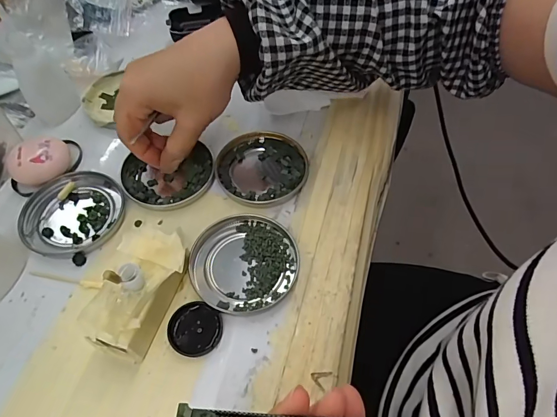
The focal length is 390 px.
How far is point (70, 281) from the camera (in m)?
0.281
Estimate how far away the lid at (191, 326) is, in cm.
26.1
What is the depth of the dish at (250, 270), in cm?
28.8
